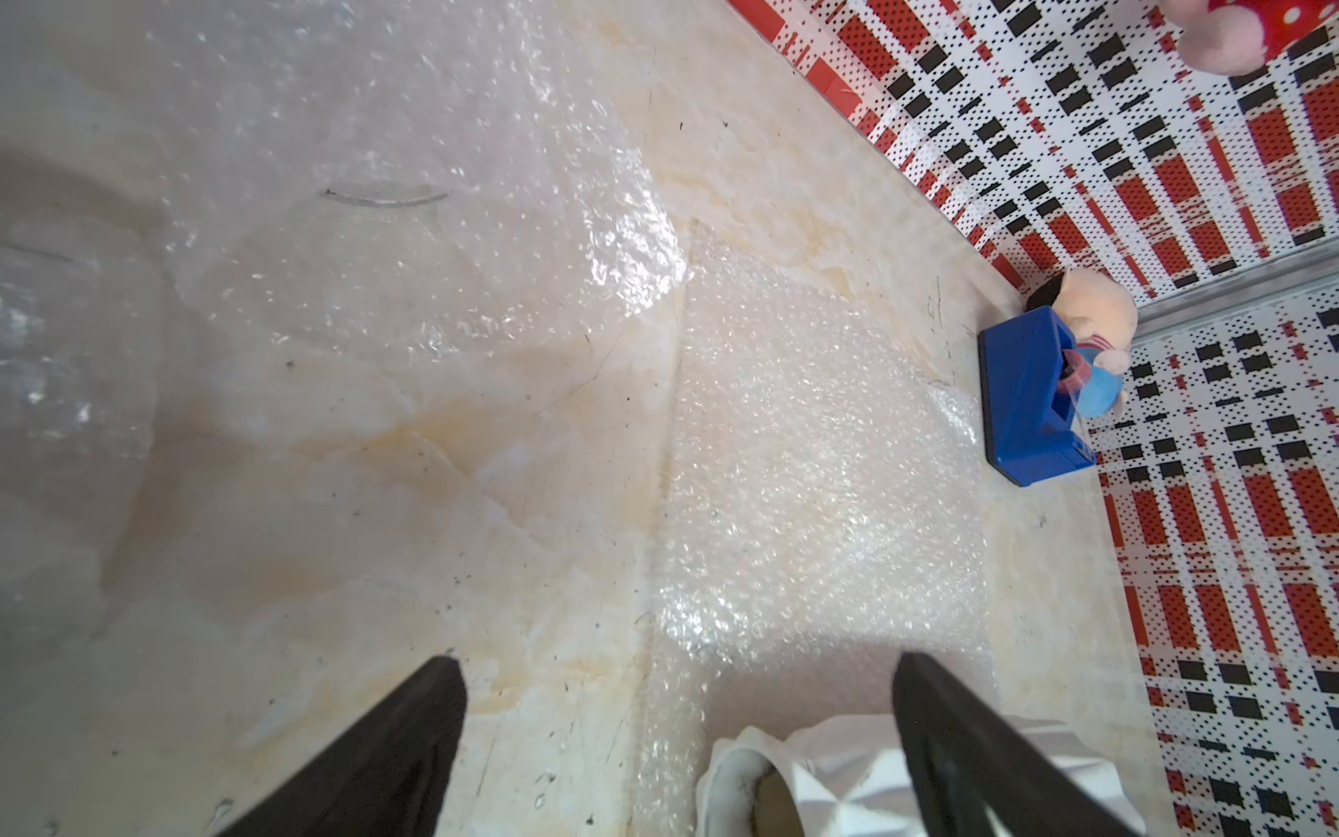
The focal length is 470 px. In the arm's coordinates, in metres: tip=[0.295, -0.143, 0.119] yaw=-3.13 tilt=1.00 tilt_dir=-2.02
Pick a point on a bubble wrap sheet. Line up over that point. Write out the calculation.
Bubble wrap sheet: pixel (820, 562)
Where the gripper would land: (515, 652)
Error right in the picture ≈ 0.169 m
Error up in the picture ≈ 0.039 m
Picture right, in the arm's axes = (cos(yaw), sin(yaw)) = (cos(-3.13), sin(-3.13)) = (-1.000, -0.012)
Picture up, in the arm's axes = (-sin(yaw), cos(yaw)) = (0.012, -1.000)
Move = error right × picture right + error up × picture up = 0.169 × (-1.000, -0.012) + 0.039 × (0.012, -1.000) = (-0.169, -0.041) m
Goal = tip + move = (0.295, -0.143) + (-0.169, -0.041) = (0.126, -0.184) m
Distance to move = √((-0.169)² + (-0.041)²) = 0.174 m
Lined up already (within 0.02 m)? 0.174 ≥ 0.02, so no
